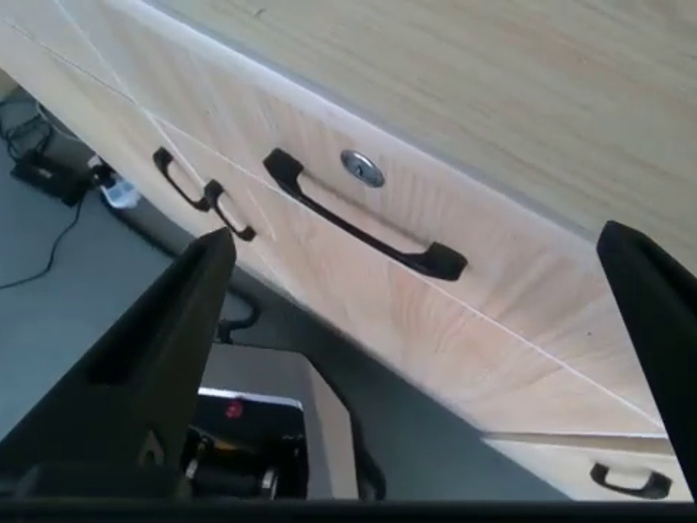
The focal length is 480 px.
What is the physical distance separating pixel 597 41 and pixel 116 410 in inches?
8.89

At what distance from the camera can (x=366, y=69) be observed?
7.79 inches

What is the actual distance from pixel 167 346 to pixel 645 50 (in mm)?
225

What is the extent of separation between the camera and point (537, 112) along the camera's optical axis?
18.9 centimetres

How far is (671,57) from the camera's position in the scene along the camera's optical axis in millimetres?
196

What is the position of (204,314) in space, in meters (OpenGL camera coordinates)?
(-0.032, -0.012, -0.106)

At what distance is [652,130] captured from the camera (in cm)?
18.5

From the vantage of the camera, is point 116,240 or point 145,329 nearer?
point 145,329

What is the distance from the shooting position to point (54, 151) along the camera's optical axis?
1188 millimetres

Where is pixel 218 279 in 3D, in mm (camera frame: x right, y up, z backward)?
(-31, -4, -114)

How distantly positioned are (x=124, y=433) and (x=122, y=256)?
1161mm

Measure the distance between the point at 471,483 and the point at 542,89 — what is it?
905 millimetres

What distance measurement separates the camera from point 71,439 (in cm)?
6.9

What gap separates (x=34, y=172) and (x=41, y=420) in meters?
1.328

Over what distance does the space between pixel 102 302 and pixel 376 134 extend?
1.074 metres

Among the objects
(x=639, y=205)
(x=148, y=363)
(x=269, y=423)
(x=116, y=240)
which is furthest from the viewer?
(x=116, y=240)

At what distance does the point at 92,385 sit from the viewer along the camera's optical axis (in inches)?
3.01

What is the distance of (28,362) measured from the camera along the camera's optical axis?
1.069 meters

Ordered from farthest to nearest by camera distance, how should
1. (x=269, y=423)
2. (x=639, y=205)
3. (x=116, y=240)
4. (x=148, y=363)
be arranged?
(x=116, y=240), (x=269, y=423), (x=639, y=205), (x=148, y=363)

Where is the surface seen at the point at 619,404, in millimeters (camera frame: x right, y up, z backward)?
(169, -90, -285)

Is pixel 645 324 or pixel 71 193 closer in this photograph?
pixel 645 324

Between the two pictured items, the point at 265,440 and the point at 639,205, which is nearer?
the point at 639,205

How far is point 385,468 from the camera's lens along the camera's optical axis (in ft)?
3.095
